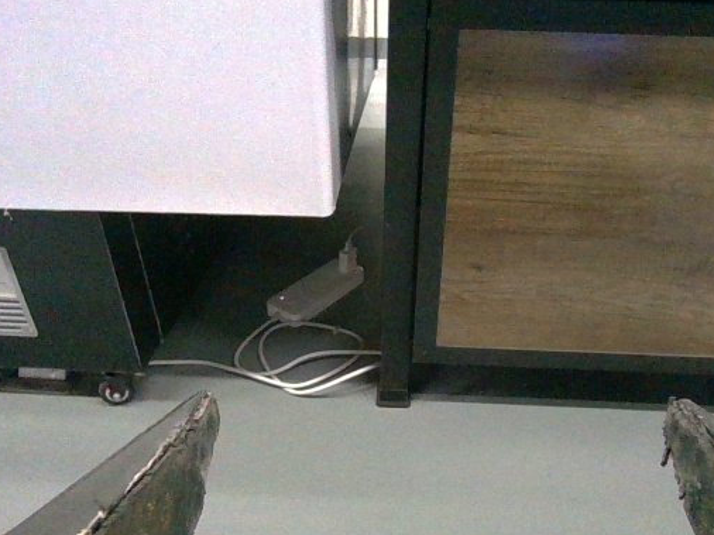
Q: Along the camera's optical axis, how much farther is the surface at [395, 376] than the surface at [524, 267] (mm)?
A: 110 mm.
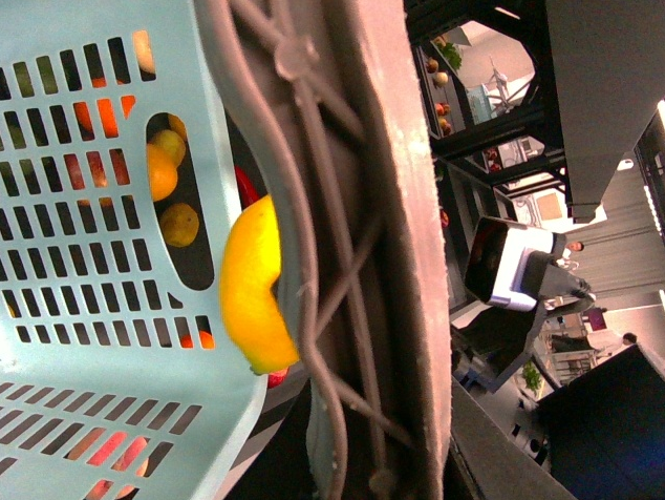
Q: Along the camera's optical axis, how much farther is the surface at [120, 262] than the surface at [158, 462] (mm)?
A: 49 mm.
